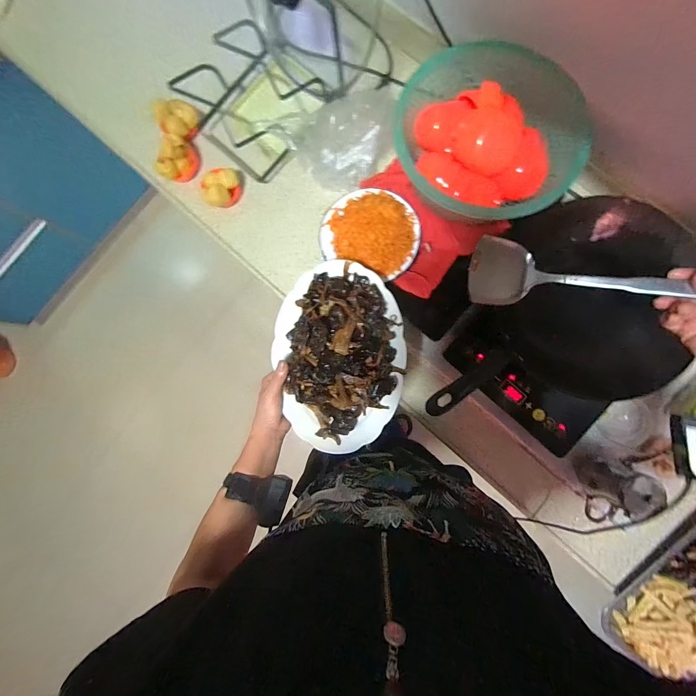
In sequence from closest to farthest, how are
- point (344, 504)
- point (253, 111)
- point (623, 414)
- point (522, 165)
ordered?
point (344, 504), point (522, 165), point (623, 414), point (253, 111)

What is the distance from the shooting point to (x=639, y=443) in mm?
569

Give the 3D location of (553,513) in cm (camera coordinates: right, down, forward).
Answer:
(40.3, 32.4, 61.8)

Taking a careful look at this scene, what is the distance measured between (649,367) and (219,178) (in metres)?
0.859

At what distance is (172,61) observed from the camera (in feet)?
2.727

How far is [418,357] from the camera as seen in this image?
643 millimetres

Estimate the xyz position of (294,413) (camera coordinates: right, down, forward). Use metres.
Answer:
(-0.085, 0.104, 0.500)

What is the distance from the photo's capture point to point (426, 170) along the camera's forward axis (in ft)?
1.671

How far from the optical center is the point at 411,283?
0.555 meters

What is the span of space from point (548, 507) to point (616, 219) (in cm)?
52.6

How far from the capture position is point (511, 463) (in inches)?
24.73

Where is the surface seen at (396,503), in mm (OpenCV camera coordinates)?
(56, 178, 361)

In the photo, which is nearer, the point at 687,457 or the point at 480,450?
the point at 687,457

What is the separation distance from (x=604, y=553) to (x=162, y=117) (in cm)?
125.7

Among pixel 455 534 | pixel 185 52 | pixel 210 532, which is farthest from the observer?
pixel 185 52

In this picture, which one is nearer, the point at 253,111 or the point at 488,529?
the point at 488,529

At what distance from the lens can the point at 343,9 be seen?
685mm

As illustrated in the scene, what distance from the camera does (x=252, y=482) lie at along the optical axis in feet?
1.543

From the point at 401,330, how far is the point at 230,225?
472 millimetres

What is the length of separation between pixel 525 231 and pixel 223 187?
605mm

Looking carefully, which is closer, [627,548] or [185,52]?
[627,548]

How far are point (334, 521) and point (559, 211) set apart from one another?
609mm

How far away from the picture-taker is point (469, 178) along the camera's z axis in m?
0.492
